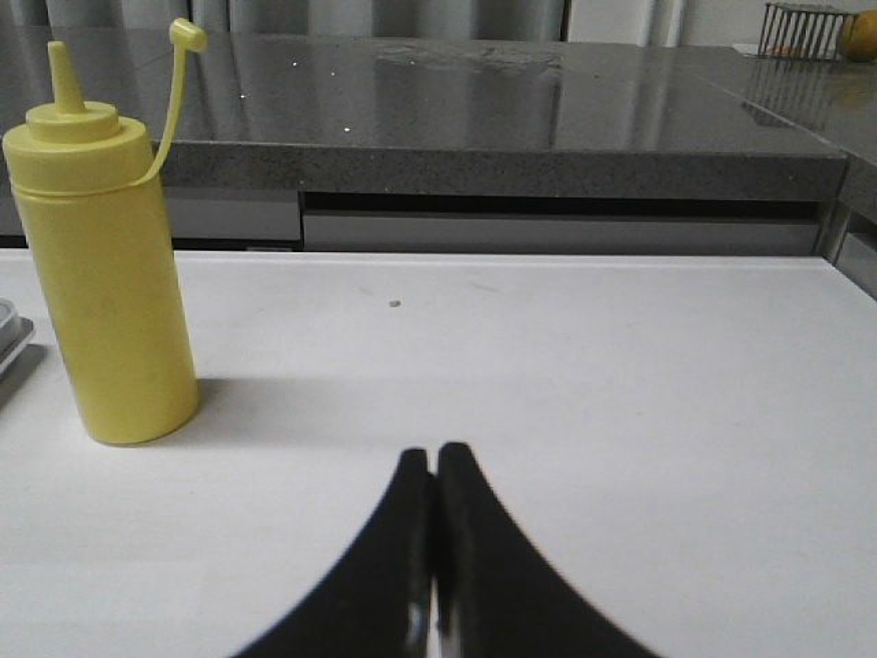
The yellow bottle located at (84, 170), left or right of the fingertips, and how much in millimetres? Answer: Around 156 millimetres left.
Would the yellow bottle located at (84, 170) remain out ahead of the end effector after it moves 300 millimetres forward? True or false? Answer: False
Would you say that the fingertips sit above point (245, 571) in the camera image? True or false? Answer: True.
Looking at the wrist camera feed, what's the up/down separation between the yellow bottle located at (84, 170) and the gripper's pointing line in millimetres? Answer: Shift 25 millimetres up to line up.
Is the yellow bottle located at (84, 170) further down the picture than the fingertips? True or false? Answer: False.
